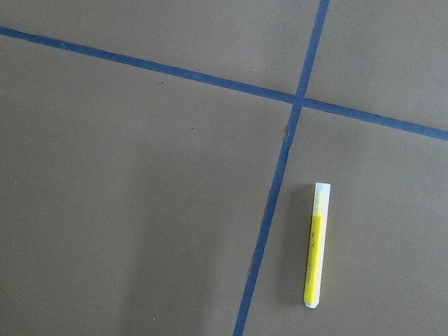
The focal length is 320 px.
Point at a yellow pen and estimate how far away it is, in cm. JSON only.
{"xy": [316, 246], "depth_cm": 35.0}
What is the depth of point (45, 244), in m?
0.381
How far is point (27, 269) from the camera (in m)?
0.380
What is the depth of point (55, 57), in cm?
39.3
